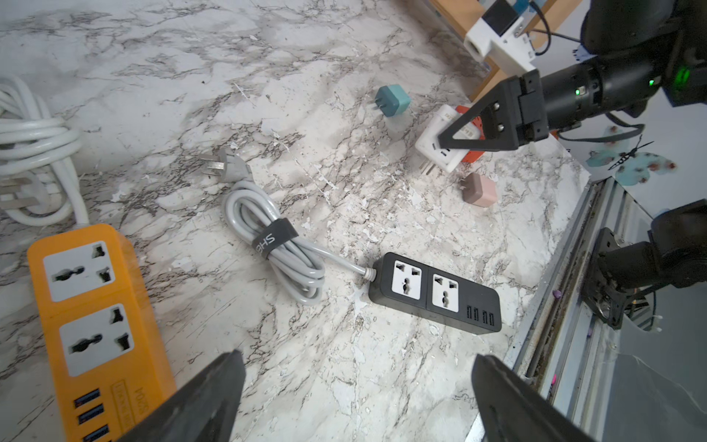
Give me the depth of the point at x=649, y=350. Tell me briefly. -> Around 0.392 m.
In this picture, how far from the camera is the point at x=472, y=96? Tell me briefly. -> Close to 0.516 m.
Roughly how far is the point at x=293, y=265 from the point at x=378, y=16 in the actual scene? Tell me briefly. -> roughly 0.564 m
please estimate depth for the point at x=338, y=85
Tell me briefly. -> Roughly 0.407 m.
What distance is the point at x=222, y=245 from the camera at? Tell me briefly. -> 0.252 m from the camera.
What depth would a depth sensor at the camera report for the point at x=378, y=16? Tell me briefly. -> Approximately 0.537 m.
